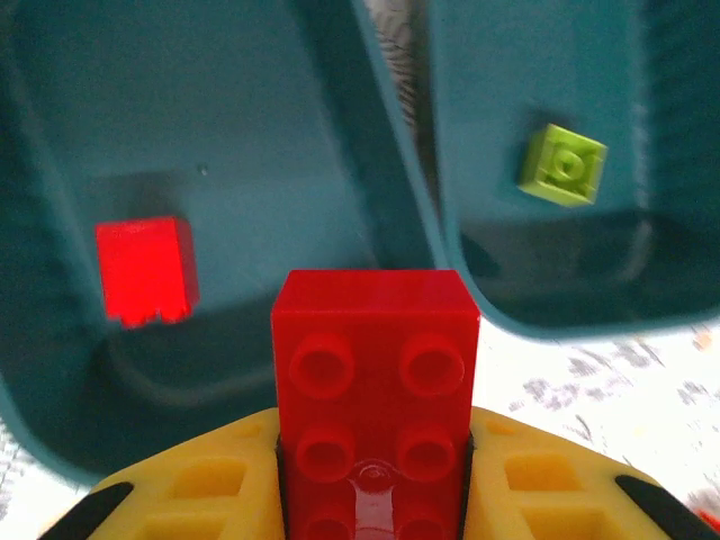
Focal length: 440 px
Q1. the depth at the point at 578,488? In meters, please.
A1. 0.066 meters

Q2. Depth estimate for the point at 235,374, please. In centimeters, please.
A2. 21.6 centimeters

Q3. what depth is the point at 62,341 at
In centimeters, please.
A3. 17.7 centimeters

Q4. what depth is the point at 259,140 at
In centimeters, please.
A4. 21.7 centimeters

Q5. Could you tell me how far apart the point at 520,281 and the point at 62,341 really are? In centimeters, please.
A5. 22.2 centimeters

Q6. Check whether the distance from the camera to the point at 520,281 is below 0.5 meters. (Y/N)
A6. Y

